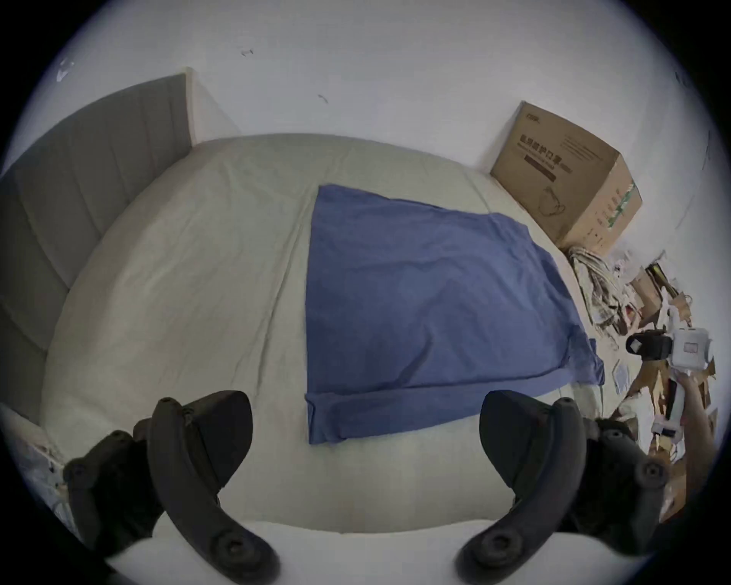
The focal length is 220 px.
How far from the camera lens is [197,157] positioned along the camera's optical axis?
0.524 meters

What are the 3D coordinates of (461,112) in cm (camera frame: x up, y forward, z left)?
(84.4, 71.9, -45.0)

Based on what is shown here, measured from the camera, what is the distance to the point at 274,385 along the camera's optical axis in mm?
204

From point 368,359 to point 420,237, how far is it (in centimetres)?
26.9

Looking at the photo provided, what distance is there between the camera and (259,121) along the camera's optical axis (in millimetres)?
668

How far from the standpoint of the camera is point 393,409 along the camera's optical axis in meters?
0.208

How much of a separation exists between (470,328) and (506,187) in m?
1.016

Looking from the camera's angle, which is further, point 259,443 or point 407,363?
point 407,363

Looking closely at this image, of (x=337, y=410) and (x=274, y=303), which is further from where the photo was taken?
(x=274, y=303)

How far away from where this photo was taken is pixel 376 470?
0.169m

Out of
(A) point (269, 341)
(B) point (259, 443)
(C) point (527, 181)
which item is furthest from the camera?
(C) point (527, 181)

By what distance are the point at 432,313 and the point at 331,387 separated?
0.571 ft

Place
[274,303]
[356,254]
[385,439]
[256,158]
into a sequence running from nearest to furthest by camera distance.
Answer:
[385,439] → [274,303] → [356,254] → [256,158]

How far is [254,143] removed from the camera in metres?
0.626

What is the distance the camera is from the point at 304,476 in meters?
0.154

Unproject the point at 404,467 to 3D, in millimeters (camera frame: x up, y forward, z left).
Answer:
(-180, 174, -40)

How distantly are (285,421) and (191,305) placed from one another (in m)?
0.196

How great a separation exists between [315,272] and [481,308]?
0.879ft

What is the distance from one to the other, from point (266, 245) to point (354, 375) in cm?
23.9

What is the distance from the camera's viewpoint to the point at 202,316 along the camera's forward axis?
0.749ft

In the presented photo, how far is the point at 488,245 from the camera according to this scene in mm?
450

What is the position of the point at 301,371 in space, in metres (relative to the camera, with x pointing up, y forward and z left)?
(-0.086, 0.220, 0.070)

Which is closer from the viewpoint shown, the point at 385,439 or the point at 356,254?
the point at 385,439
